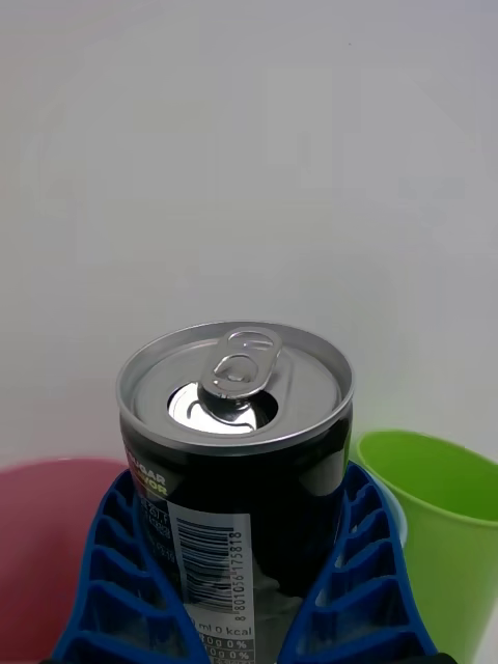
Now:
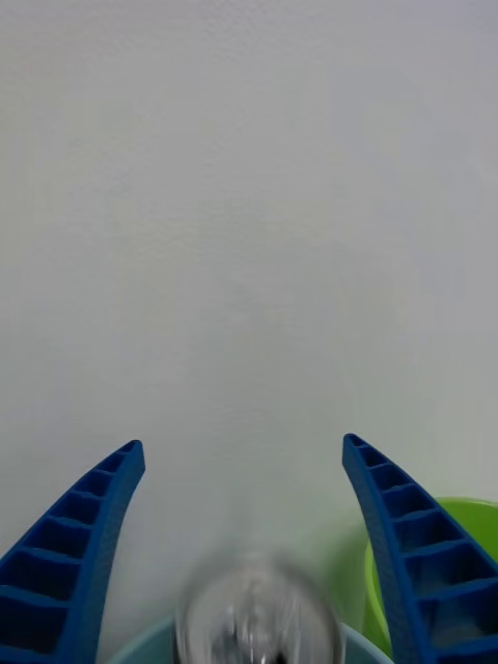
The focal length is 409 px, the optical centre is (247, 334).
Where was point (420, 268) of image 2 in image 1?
[411, 286]
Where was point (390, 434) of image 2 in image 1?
[382, 381]
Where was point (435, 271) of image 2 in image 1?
[420, 289]
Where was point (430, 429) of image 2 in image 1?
[406, 387]
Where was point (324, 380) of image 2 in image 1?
[349, 336]
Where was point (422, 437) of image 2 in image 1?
[401, 391]
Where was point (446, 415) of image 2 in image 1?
[417, 381]
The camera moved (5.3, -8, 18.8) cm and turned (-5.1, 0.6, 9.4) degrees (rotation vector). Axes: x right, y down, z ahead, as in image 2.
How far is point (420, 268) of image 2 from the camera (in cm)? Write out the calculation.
Match in image 1: (411, 286)
Lens distortion: small
With the camera's turn undone = (411, 286) rotated by (5.1, -0.6, -9.4) degrees = (396, 223)
Parallax in y = 223 − 268 = -45 px
Pixels from centre = 223 − 334 = -111 px
Depth = (focal length × move down − pixels from centre × move ahead) / parallax = (409 × (-8) − (-111) × 18.8) / (-45) = (-3272 − (-2086.8)) / (-45) = -1185.2 / (-45) = 26.3 cm
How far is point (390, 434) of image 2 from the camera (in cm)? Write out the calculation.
Match in image 1: (382, 381)
Lens distortion: small
With the camera's turn undone = (382, 381) rotated by (5.1, -0.6, -9.4) degrees = (380, 322)
Parallax in y = 322 − 434 = -112 px
Pixels from centre = 322 − 334 = -12 px
Depth = (focal length × move down − pixels from centre × move ahead) / parallax = (409 × (-8) − (-12) × 18.8) / (-112) = (-3272 − (-225.6)) / (-112) = -3046.4 / (-112) = 27.2 cm
